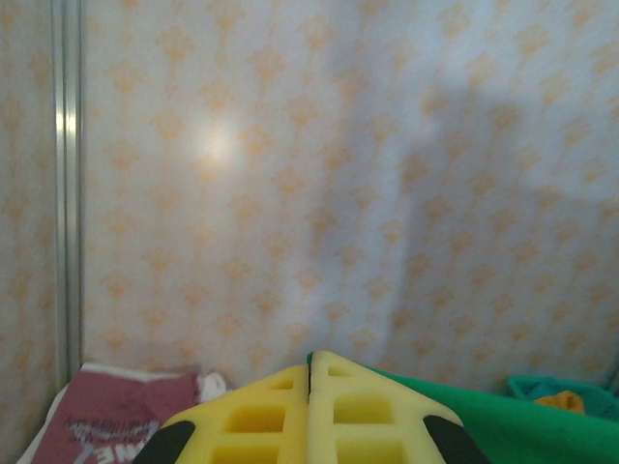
Prompt: Which object lies further away from the lens, the surface at (442,271) or the surface at (29,362)? Answer in a sentence.
Response: Of the two, the surface at (442,271) and the surface at (29,362), the farther is the surface at (442,271).

Prompt: What's the depth to the surface at (440,373)? Answer in a sentence.
Response: The depth of the surface at (440,373) is 33.9 inches.

Prompt: Estimate the distance between the camera and the surface at (271,324). Answer in a sentence.
Response: The surface at (271,324) sits 30.6 inches from the camera.

